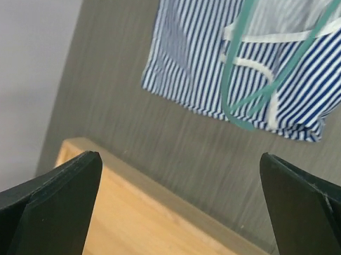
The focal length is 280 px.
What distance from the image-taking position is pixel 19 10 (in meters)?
0.500

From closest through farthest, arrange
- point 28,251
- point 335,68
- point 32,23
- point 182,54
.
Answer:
point 28,251 → point 335,68 → point 182,54 → point 32,23

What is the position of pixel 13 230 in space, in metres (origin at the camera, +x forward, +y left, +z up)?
(0.075, 0.042, -0.027)

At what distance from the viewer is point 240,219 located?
440 millimetres

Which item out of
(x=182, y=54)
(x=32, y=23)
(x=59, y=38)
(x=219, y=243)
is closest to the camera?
(x=219, y=243)

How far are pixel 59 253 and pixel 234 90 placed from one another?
14.69 inches

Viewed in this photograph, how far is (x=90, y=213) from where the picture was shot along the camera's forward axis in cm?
13.5

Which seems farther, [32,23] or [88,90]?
[88,90]

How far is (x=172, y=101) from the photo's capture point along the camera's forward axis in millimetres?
494

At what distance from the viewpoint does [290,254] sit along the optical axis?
10.6 centimetres

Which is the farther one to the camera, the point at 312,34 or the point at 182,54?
the point at 182,54

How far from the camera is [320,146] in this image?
38.0cm

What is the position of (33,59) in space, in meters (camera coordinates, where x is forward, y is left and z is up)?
(0.561, 0.271, 0.135)

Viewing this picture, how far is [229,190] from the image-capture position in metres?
0.448

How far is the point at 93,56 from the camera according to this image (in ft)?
1.908

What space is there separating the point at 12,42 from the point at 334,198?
0.577 m

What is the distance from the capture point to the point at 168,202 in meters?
0.463

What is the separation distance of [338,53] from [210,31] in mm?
193

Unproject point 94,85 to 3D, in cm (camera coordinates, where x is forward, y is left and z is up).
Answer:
(58.3, 15.8, 8.9)

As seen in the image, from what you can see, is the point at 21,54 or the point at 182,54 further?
the point at 21,54

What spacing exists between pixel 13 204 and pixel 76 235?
1.78 inches

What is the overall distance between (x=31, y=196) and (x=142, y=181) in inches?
16.49

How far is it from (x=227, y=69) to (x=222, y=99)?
4.9 cm
